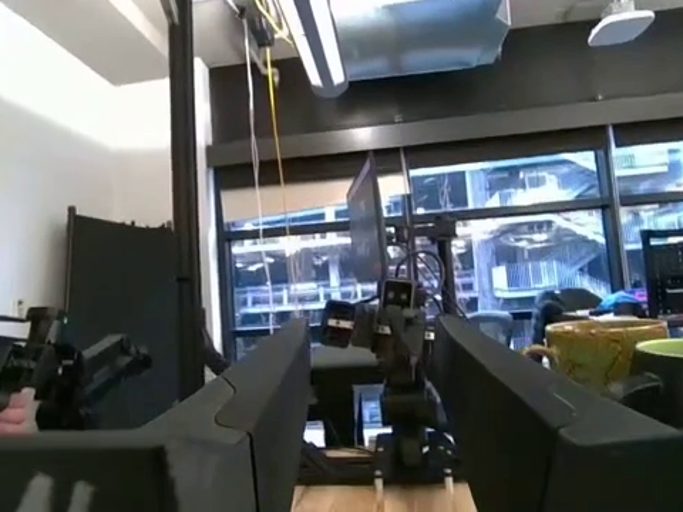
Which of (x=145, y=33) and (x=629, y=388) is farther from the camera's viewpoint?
(x=145, y=33)

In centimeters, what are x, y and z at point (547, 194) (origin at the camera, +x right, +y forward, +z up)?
(156.4, 354.0, 47.1)

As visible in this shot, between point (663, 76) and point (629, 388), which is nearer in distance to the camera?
point (629, 388)

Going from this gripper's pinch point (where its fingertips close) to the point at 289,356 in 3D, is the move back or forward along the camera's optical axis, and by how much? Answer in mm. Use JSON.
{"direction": "back", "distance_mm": 27}

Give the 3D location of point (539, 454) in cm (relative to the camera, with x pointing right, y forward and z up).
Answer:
(2.7, 6.2, -2.7)

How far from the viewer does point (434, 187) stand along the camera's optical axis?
3.644 m

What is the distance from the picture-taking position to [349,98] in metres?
3.681

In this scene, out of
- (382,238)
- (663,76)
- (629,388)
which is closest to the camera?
(629,388)

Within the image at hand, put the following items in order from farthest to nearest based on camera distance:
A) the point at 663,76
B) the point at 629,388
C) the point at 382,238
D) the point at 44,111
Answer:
the point at 663,76 → the point at 44,111 → the point at 382,238 → the point at 629,388

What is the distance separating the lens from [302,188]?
3751 mm

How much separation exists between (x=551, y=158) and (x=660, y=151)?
77.3cm

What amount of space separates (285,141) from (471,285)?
73.22 inches

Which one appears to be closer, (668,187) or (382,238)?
(382,238)

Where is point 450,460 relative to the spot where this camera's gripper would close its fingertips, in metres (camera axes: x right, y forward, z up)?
(0.167, 0.642, -0.313)

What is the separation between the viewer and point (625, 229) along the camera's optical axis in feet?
11.287

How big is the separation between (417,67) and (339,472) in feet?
10.557

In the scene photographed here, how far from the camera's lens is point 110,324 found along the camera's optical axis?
310.7 centimetres

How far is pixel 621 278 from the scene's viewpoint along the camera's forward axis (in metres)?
3.414

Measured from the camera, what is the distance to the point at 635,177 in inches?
135.86

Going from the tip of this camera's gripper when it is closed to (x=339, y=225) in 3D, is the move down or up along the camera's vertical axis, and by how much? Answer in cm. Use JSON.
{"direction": "up", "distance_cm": 26.2}

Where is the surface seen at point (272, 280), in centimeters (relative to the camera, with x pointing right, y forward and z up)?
(-56.2, 376.1, -20.2)

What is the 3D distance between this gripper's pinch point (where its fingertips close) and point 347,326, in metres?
0.524

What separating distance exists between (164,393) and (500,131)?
3131mm

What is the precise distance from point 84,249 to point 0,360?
279.2 cm

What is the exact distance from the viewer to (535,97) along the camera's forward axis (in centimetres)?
349.6

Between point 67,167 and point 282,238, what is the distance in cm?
161.8

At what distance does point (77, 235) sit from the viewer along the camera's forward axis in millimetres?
3129
